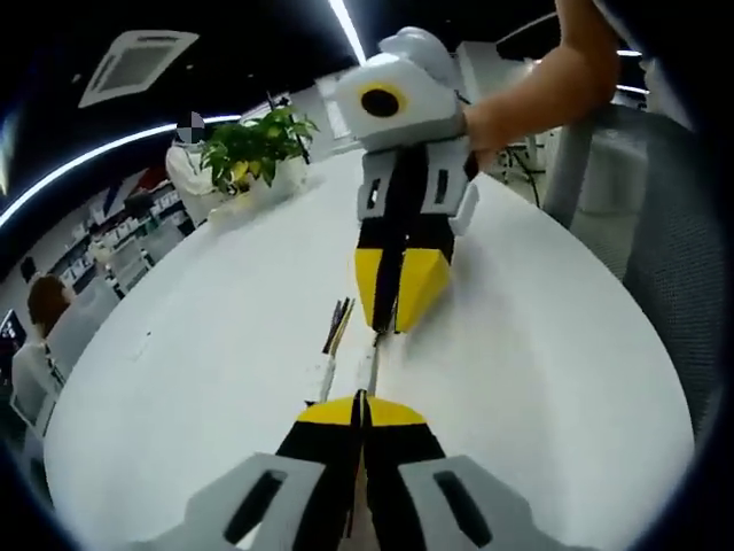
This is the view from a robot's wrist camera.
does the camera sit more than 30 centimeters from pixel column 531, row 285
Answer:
No.
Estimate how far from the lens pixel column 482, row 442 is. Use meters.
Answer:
0.088 meters.
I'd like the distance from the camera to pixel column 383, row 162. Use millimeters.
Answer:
159 millimeters.
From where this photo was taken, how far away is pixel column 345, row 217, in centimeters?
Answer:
37.7 centimeters.
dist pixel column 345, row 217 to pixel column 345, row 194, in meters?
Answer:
0.155 meters.
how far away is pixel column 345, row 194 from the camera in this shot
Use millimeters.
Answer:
503 millimeters.
